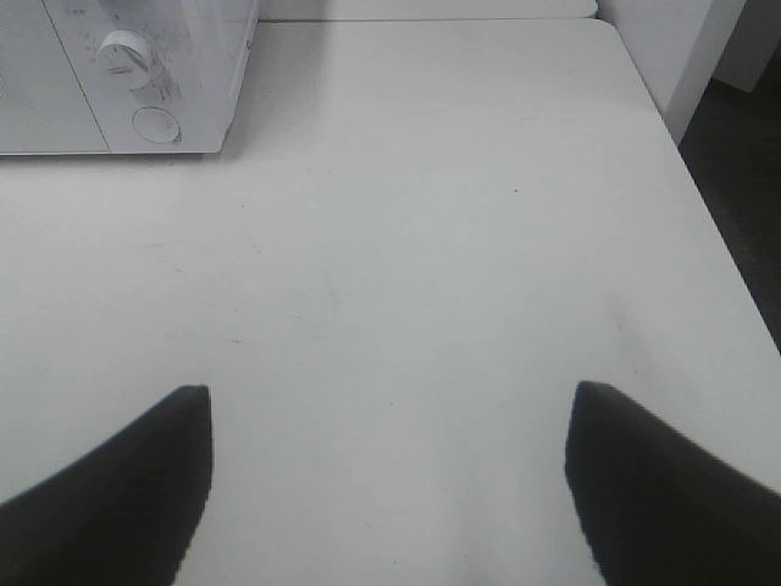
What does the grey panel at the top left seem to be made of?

Metal or metal-look plastic

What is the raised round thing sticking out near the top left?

A control knob

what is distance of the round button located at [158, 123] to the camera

Looks like 0.491 meters.

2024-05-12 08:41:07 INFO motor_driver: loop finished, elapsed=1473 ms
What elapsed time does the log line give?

1473 ms

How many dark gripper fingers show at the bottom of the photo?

There are two dark gripper fingers.

